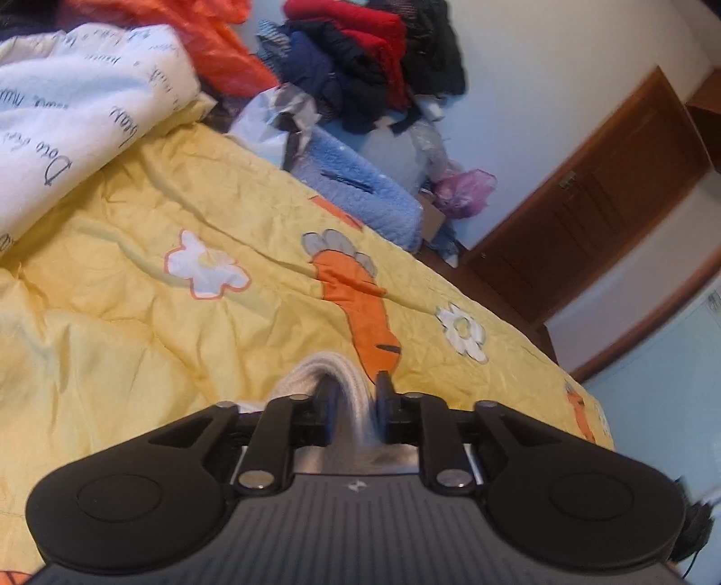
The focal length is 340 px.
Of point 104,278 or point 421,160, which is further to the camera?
point 421,160

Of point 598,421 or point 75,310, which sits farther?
point 598,421

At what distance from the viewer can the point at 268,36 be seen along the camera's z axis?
952 millimetres

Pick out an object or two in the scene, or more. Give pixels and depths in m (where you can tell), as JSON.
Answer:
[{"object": "brown door", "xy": [608, 189], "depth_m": 1.734}, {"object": "blue fleece", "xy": [361, 189]}, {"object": "small white knitted garment", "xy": [311, 369]}, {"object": "yellow bedspread", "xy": [180, 337], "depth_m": 0.192}]

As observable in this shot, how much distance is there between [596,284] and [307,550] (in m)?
2.845

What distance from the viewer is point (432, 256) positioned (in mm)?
1960

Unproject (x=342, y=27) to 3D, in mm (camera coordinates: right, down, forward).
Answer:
(-53, -1067, 1003)

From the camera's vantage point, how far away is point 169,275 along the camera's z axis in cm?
21.0

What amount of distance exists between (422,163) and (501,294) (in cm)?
132.3

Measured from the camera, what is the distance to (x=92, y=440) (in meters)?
0.124

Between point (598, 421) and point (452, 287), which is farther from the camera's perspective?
point (598, 421)

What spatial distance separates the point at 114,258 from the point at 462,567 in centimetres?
24.8

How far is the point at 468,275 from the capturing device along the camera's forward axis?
222.8 cm

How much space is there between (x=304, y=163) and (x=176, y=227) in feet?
1.130

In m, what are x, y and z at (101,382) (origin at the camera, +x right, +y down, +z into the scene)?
(-0.138, 0.045, 0.141)

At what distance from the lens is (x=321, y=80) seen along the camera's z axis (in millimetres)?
1035

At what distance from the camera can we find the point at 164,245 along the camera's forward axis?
21.9cm

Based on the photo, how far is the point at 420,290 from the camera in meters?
0.438
